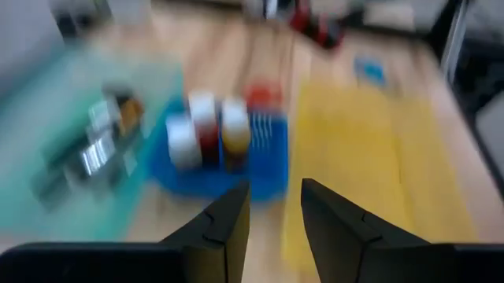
the blue basket @ 205,183 distance (gripper tips) (cm): 17.4
the yellow tray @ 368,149 horizontal side vs hand: right
jaw tips to the yellow tray forward along the gripper's pointing direction (cm): 26.0
